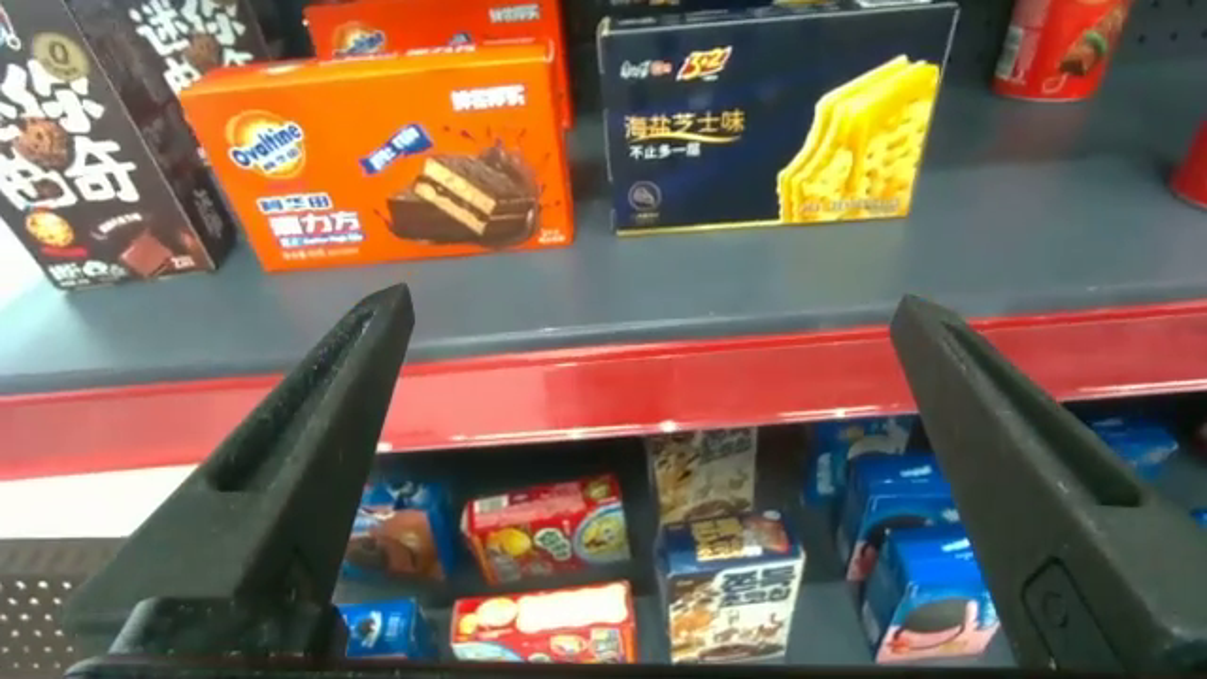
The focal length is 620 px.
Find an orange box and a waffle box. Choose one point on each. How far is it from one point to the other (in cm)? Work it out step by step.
Orange box: at (387, 157), depth ≈ 29.9 cm
Waffle box: at (768, 100), depth ≈ 29.6 cm
Gap in the image plane ≈ 18.7 cm
Depth gap = 29.9 − 29.6 = 0.3 cm
Distance = √(gap in the image plane² + depth gap²) = √(18.7² + 0.3²) = 18.7 cm
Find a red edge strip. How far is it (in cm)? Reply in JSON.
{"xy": [593, 393], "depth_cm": 27.8}
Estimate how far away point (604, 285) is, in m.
0.307
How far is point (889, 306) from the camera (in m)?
0.279
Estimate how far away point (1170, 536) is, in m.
0.071
